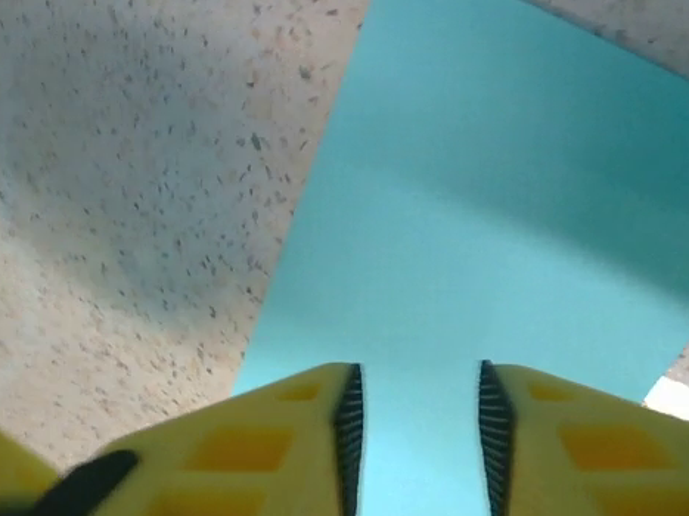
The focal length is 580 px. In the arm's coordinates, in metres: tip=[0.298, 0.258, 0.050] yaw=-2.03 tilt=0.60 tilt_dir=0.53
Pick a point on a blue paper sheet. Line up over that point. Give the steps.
Blue paper sheet: at (527, 196)
Spot straight below the gripper: (517, 306)
Gap right in the image ≈ 0.002 m
Gap up in the image ≈ 0.025 m
Image right, in the arm's axes = (cos(yaw), sin(yaw)) = (cos(-2.03), sin(-2.03)) = (-0.443, -0.896)
Image up, in the arm's axes = (-sin(yaw), cos(yaw)) = (0.896, -0.443)
Move = gap right × image right + gap up × image up = 0.002 × (-0.443, -0.896) + 0.025 × (0.896, -0.443) = (0.022, -0.013) m
Target = tip + move = (0.298, 0.258) + (0.022, -0.013) = (0.320, 0.245) m
Distance to move = √(0.022² + (-0.013)²) = 0.026 m
Lined up to begin with (within 0.02 m)? 0.026 ≥ 0.02, so no
